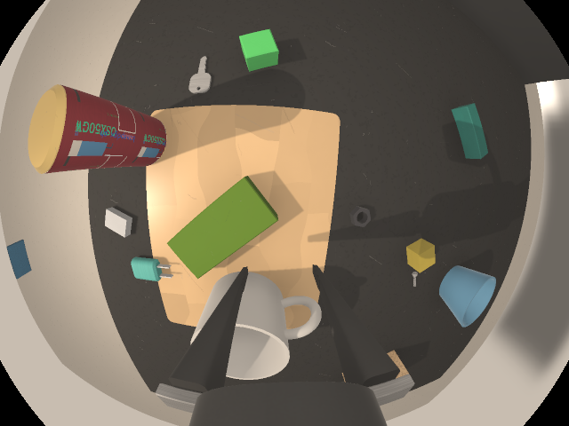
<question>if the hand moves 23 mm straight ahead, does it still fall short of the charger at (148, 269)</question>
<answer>Yes</answer>
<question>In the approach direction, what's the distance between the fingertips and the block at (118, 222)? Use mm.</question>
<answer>Approx. 38 mm</answer>
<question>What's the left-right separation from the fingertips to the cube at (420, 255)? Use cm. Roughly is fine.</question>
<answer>Right: 17 cm</answer>
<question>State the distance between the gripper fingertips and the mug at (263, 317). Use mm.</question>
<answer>Approx. 44 mm</answer>
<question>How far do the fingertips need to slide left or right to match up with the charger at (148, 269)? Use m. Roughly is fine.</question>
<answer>Left: 0.15 m</answer>
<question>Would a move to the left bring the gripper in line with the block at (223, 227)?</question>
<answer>Yes</answer>
